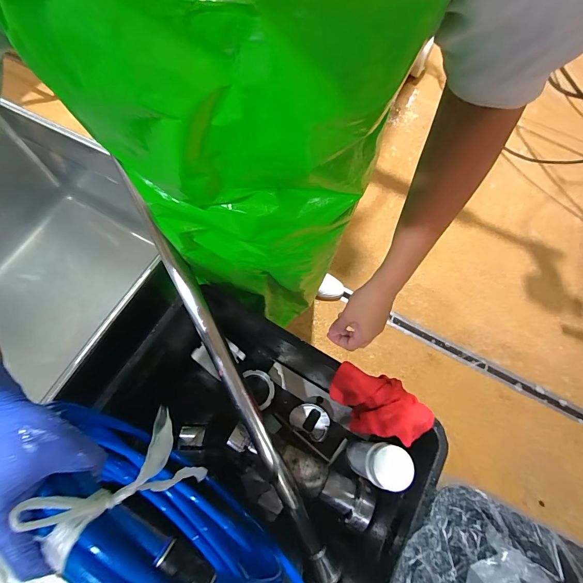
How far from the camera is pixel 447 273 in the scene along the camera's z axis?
4.731ft

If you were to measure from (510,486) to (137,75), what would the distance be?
4.924 feet

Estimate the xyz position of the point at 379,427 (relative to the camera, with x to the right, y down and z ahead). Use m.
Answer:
(0.143, 0.222, 0.553)

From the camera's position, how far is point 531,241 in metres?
1.616

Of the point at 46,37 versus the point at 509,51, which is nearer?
the point at 46,37

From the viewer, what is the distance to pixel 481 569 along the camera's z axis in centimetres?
43.9

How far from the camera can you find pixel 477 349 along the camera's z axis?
4.456 ft

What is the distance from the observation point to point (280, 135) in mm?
244

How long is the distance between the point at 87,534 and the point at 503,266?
5.643ft

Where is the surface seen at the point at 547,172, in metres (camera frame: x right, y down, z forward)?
(1.362, -0.631, 1.806)

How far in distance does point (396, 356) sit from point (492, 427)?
1.372ft

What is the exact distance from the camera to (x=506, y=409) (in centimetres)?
129.0

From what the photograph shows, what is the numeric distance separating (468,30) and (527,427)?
145.9 centimetres

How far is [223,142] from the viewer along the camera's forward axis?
9.86 inches

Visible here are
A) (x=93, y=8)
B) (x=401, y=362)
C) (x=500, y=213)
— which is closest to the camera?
(x=93, y=8)

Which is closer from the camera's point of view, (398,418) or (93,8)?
(93,8)

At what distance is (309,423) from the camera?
0.745m

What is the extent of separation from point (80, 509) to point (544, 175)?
2.287 meters

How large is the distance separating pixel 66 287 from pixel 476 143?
1067 mm

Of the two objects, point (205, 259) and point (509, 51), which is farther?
point (205, 259)

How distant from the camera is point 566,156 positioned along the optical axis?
1.848 metres

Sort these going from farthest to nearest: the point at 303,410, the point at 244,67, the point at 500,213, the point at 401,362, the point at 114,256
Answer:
the point at 500,213 → the point at 401,362 → the point at 114,256 → the point at 303,410 → the point at 244,67

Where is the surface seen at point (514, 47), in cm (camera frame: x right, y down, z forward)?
(15.0, -16.4, 22.8)
